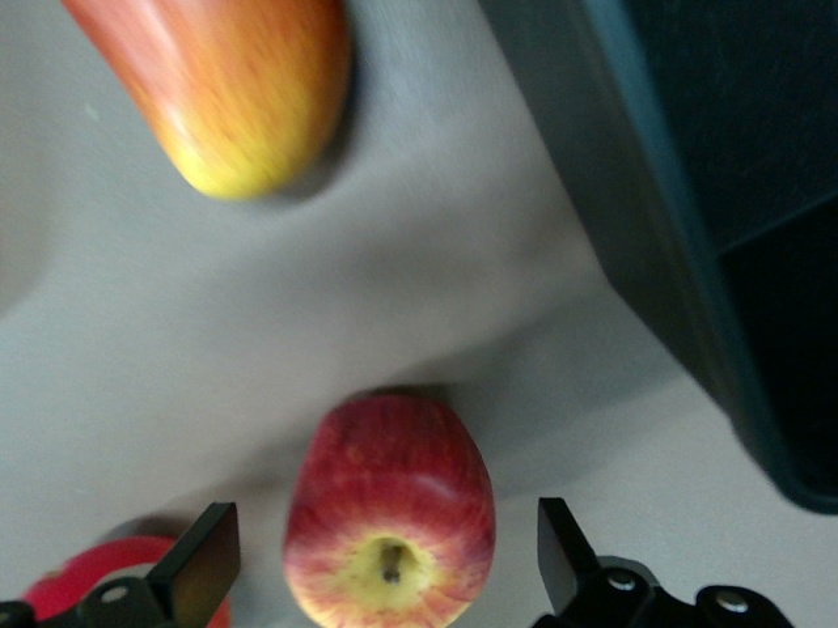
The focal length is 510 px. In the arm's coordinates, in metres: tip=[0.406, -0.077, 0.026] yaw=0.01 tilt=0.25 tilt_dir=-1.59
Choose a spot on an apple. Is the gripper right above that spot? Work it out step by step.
Apple: pixel (388, 546)
Where the gripper would land: (391, 511)
Error right in the image ~ 0.001 m
Error up in the image ~ 0.003 m
Image right, in the arm's axes = (cos(yaw), sin(yaw)) = (cos(0.01), sin(0.01)) = (1.000, 0.010)
Image up, in the arm's axes = (-sin(yaw), cos(yaw)) = (-0.010, 1.000)
Move = error right * image right + error up * image up = 0.001 * (1.000, 0.010) + 0.003 * (-0.010, 1.000) = (0.001, 0.003) m
New position = tip + move = (0.406, -0.077) + (0.001, 0.003) = (0.407, -0.074) m
Length of the move = sqrt(0.001**2 + 0.003**2) = 0.003 m
Lined up (within 0.02 m)? 0.003 < 0.02, so yes
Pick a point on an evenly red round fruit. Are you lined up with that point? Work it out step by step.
Evenly red round fruit: pixel (62, 588)
Where the gripper would land: (391, 511)
Error right in the image ~ -0.114 m
Error up in the image ~ -0.030 m
Image right, in the arm's axes = (cos(yaw), sin(yaw)) = (cos(0.01), sin(0.01)) = (1.000, 0.010)
Image up, in the arm's axes = (-sin(yaw), cos(yaw)) = (-0.010, 1.000)
Move = error right * image right + error up * image up = -0.114 * (1.000, 0.010) + (-0.030) * (-0.010, 1.000) = (-0.114, -0.031) m
New position = tip + move = (0.406, -0.077) + (-0.114, -0.031) = (0.292, -0.108) m
Length of the move = sqrt((-0.114)**2 + (-0.031)**2) = 0.118 m
Lined up (within 0.02 m)? 0.118 >= 0.02, so no
